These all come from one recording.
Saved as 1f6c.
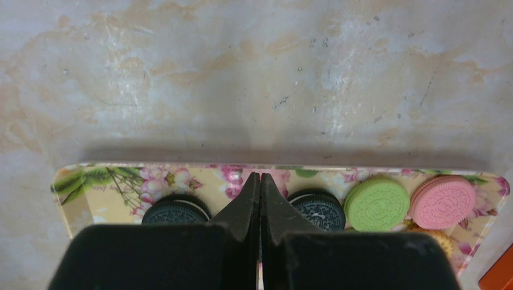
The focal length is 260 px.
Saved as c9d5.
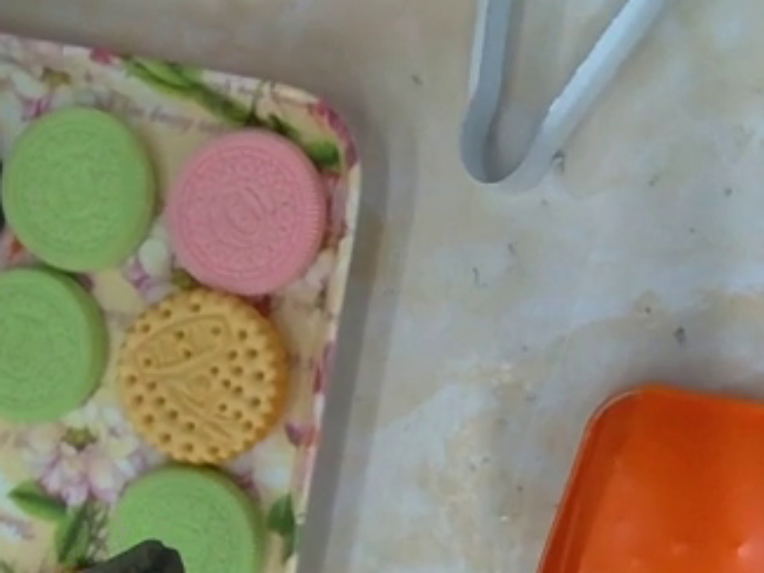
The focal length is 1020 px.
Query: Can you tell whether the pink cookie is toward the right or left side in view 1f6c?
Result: right
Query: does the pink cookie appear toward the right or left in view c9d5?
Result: left
